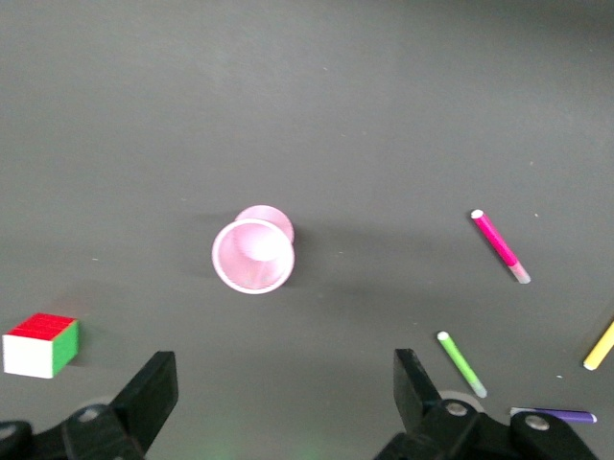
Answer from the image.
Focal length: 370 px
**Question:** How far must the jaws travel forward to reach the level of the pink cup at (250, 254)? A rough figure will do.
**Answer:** About 0.34 m, forward only.

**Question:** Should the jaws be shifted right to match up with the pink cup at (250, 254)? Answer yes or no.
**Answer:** No

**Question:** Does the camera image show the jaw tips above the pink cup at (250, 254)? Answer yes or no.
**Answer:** No.

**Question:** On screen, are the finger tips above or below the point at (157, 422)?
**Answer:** In the image, the finger tips are above the point at (157, 422).

